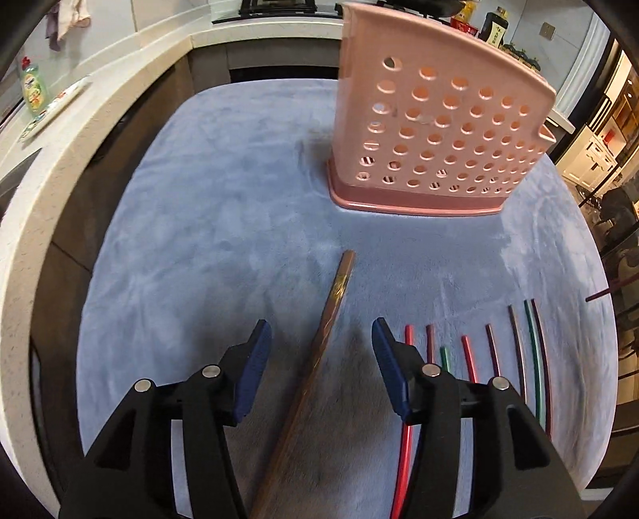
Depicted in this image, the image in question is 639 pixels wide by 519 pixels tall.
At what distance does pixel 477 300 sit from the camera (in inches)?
6.37

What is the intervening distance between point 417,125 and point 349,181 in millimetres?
65

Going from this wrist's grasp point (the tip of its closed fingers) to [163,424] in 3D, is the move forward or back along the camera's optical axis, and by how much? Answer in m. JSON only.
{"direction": "back", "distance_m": 0.074}

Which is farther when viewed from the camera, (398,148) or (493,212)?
(493,212)

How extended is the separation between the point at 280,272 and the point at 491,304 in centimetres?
16.6

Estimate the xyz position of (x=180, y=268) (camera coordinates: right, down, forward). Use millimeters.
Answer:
(-102, 7, 159)

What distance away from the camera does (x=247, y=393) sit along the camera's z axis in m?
0.075

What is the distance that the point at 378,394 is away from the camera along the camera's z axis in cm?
13.2

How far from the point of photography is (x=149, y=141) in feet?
1.003

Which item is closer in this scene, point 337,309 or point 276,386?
point 276,386

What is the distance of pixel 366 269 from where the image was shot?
168 millimetres

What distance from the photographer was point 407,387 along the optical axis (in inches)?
2.77

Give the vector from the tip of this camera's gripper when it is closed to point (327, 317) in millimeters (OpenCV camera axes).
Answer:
(5, 2, 21)

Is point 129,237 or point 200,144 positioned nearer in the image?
point 129,237

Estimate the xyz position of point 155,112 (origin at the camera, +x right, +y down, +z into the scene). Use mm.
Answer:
(-287, -255, 298)

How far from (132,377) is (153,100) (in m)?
0.417

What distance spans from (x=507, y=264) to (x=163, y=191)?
0.325 metres

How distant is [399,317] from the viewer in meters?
0.154

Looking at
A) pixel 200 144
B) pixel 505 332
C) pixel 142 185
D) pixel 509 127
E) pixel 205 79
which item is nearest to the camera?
pixel 509 127

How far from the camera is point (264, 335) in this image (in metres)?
0.105

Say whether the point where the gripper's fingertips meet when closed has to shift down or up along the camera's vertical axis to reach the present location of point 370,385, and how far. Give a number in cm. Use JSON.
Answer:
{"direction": "down", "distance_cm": 4.3}

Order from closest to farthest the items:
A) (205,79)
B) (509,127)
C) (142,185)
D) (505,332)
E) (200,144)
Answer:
(509,127) → (505,332) → (142,185) → (200,144) → (205,79)

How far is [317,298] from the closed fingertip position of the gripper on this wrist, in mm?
28

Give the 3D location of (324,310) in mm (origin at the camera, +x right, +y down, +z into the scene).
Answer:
(3, 32, 154)

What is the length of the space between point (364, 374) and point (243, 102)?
0.326 meters

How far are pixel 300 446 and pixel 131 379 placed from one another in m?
0.124

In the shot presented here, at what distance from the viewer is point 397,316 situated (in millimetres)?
154
